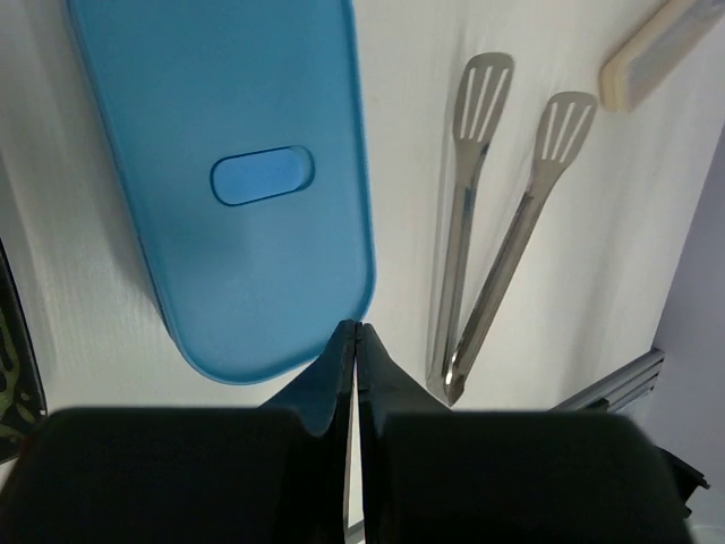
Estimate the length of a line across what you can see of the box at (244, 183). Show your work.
Actual span: about 10.4 cm
Edges: (123, 194), (366, 173)
Apparent span = sqrt((366 - 123)^2 + (194 - 173)^2) = 244 px
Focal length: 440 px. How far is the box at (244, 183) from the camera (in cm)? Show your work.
Distance = focal length * actual span / apparent span = 440 * 10.4 / 244 = 18.8 cm
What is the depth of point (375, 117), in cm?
26.4
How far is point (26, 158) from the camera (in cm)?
17.5
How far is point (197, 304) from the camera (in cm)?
18.4
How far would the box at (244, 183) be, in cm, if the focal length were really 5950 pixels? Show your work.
Distance = focal length * actual span / apparent span = 5950 * 10.4 / 244 = 253.6 cm
